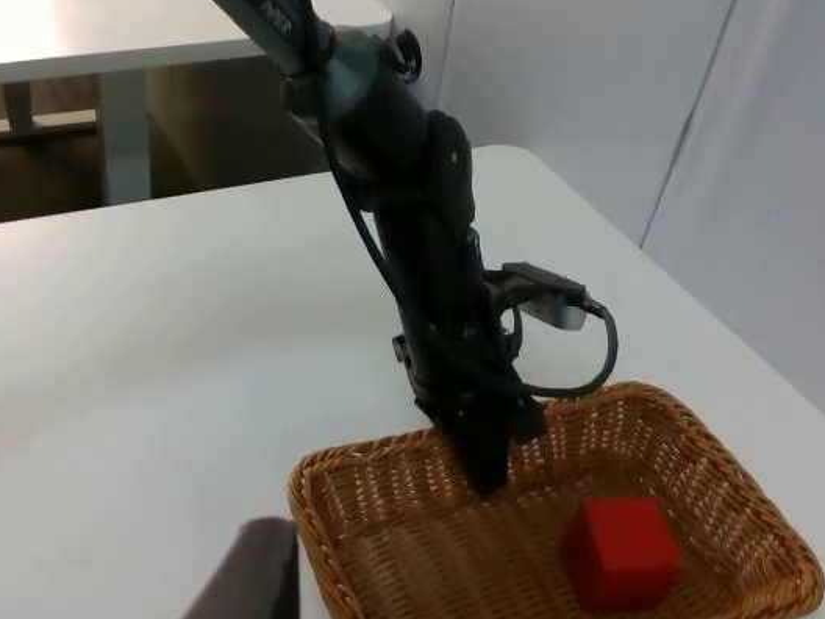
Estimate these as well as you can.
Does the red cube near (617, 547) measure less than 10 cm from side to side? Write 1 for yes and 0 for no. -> 1
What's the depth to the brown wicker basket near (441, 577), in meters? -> 0.604 m, roughly.
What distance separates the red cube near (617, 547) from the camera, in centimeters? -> Its depth is about 56.9 cm.
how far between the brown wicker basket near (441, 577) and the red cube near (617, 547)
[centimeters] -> Roughly 11.0 cm.
